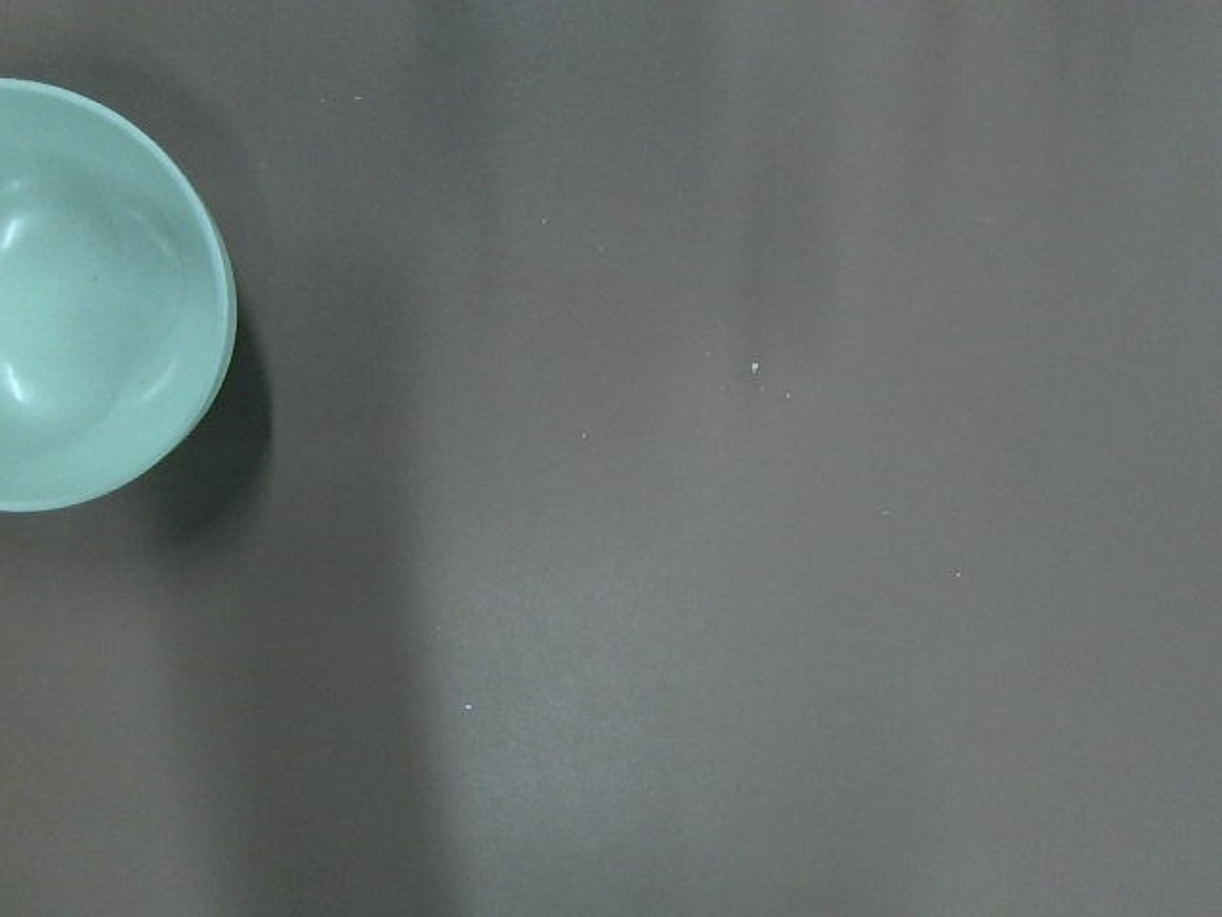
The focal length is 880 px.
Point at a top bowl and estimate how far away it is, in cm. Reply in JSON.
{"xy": [117, 277], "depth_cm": 32.9}
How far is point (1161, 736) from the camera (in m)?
0.382
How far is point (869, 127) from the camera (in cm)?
34.8
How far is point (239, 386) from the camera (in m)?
0.339
